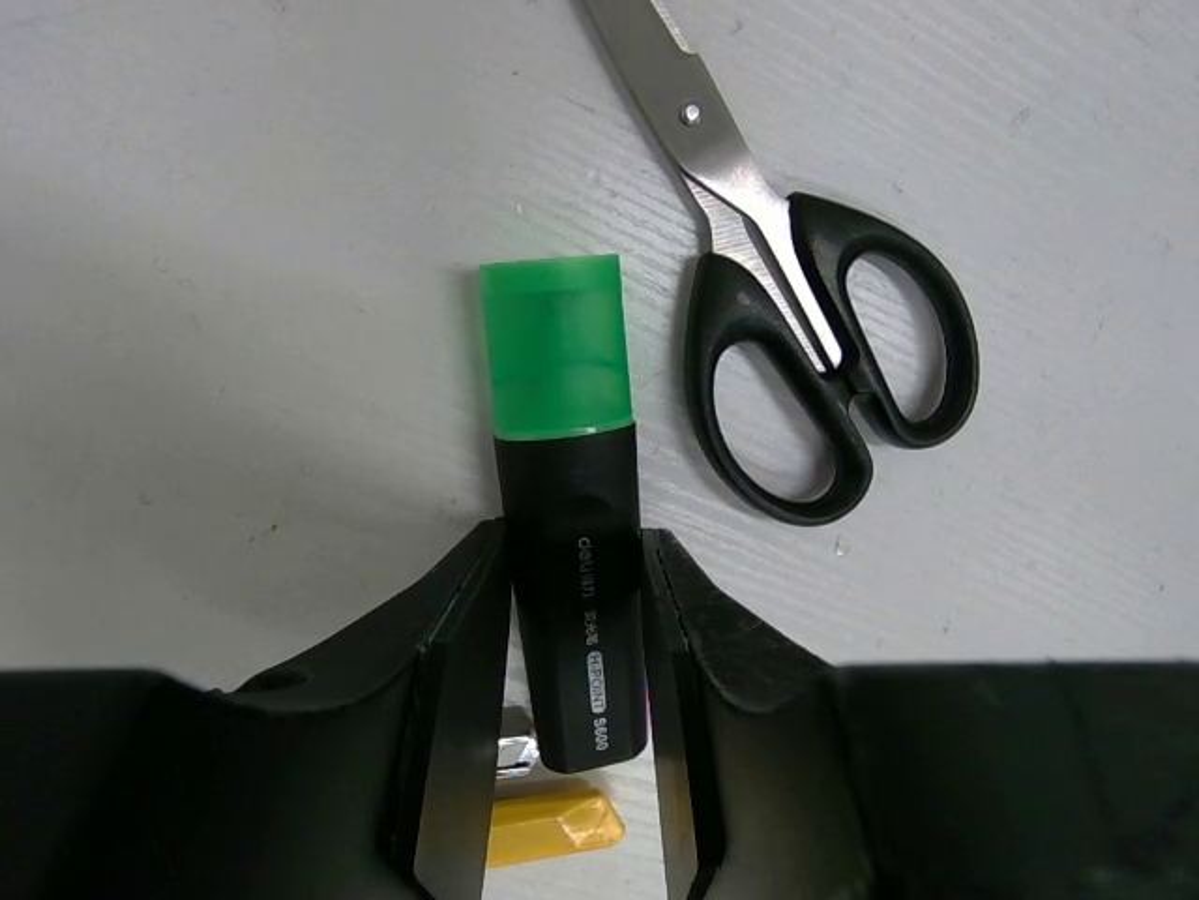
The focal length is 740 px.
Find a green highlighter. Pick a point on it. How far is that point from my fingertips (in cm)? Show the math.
Where the fingertips would meet: at (576, 540), depth ≈ 14.9 cm
Green highlighter: at (551, 310), depth ≈ 12.4 cm
Forward = object depth − fingertip depth = 12.4 − 14.9 = -2.5 cm
Right of the fingertips ≈ -0.3 cm
Down from the fingertips ≈ -4.2 cm
Straight-line distance = √(forward² + right² + down²) = √((-2.5)² + (-0.3)² + (-4.2)²) = 4.9 cm
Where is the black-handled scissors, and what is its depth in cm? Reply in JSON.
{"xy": [772, 291], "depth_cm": 14.7}
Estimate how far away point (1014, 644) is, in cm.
18.3
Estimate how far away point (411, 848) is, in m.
0.070
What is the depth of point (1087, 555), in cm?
18.2
